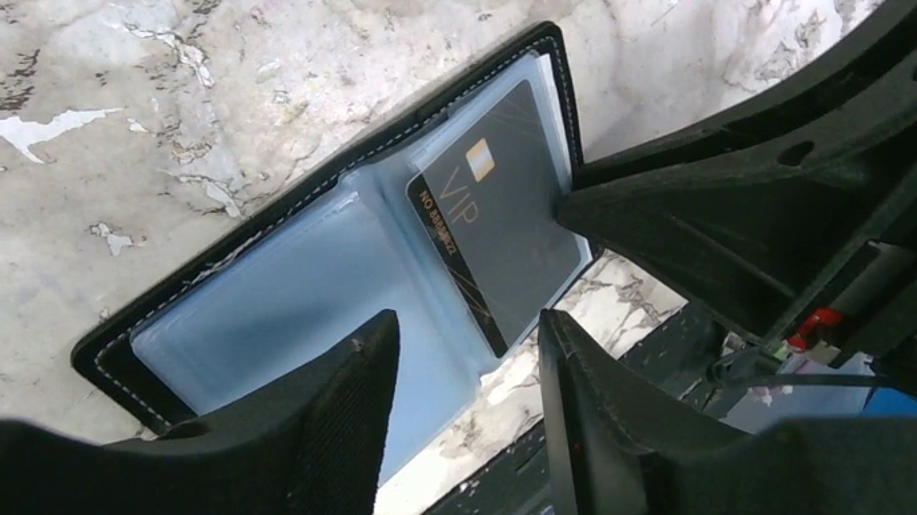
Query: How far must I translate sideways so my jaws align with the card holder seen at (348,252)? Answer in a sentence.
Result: To line the gripper up with the card holder seen at (348,252), it needs to move 3.3 centimetres to the left.
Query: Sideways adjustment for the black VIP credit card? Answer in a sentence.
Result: To line the gripper up with the black VIP credit card, it needs to move 0.4 centimetres to the right.
